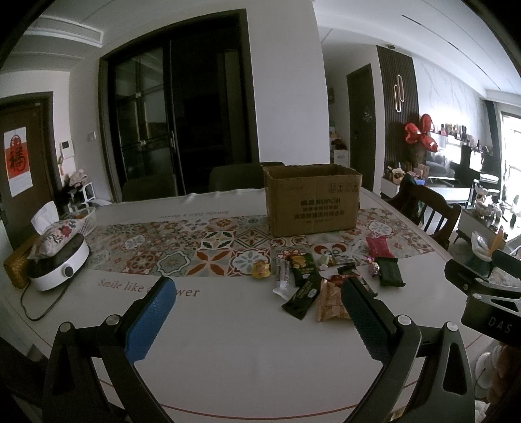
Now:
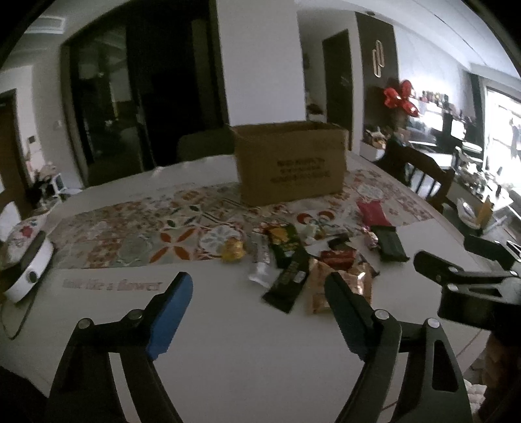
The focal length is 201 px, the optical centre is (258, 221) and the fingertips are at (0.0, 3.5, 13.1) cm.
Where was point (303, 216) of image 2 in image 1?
[320, 248]
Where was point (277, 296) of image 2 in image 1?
[292, 306]
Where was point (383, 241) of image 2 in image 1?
[383, 270]
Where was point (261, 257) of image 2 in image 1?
[283, 276]
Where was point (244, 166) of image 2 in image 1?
[273, 203]
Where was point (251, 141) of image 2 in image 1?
[279, 182]
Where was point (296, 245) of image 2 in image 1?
[311, 269]
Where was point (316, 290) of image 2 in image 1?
[324, 303]
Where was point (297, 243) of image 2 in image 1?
[312, 268]
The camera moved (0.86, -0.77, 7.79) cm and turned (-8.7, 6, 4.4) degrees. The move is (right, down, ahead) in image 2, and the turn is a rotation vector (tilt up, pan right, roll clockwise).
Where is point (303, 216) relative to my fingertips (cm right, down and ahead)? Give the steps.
In image 1: (320, 248)
Lens distortion: small
Corrected for the turn = (320, 248) rotated by (8.7, -6, -4.4) degrees = (298, 213)
Parallax in x = 298 - 303 = -5 px, too small to triangulate
Estimated depth: about 37.4 cm
Right of the camera: about 8.6 cm
Down from the camera: about -0.9 cm
Offset = (right, down, depth) - fingertips = (8.6, -0.9, 37.4) - (0.0, 3.5, 13.1) = (8.6, -4.4, 24.3) cm
Between the fingers? no
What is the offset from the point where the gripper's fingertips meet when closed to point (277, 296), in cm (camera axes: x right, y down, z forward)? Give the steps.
In image 1: (292, 306)
Lens distortion: too large to triangulate
Estimated depth: about 23.1 cm
Right of the camera: about 2.3 cm
Down from the camera: about 9.1 cm
Offset = (right, down, depth) - fingertips = (2.3, 9.1, 23.1) - (0.0, 3.5, 13.1) = (2.3, 5.6, 10.0) cm
Between the fingers? no
